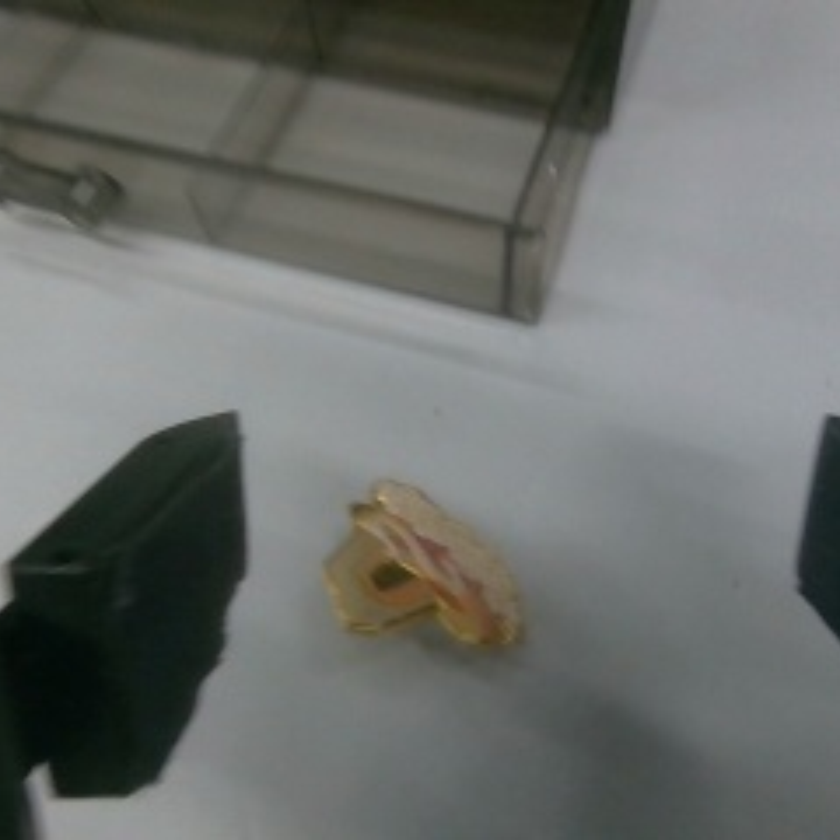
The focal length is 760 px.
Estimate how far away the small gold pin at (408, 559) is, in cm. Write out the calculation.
Real size ≈ 3.0 cm
Edges: (338, 552), (505, 570)
Size in the image = √((505 - 338)² + (570 - 552)²) = 168 px
Depth = focal length × real size / size in the image = 760 × 3.0 / 168 = 13.6 cm
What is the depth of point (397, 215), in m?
0.146
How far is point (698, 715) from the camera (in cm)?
12.9
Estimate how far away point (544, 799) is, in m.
0.124
